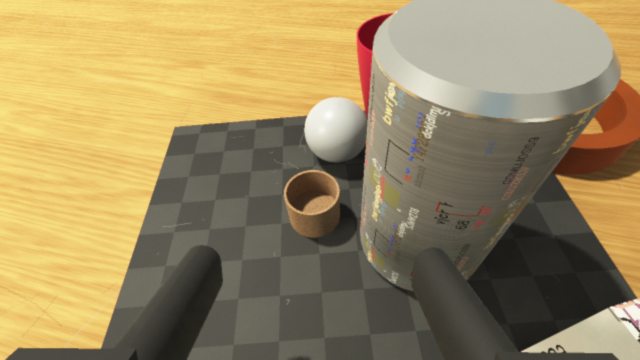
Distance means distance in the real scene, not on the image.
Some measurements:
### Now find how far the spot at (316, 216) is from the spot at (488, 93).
4.5 inches

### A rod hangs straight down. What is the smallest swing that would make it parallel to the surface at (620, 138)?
90°

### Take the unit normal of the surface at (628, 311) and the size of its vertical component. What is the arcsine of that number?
88°

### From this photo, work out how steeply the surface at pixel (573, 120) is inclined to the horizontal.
90°

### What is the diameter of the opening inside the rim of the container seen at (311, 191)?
1.1 inches

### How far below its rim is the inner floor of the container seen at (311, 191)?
0.7 inches

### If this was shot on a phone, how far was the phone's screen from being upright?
51°

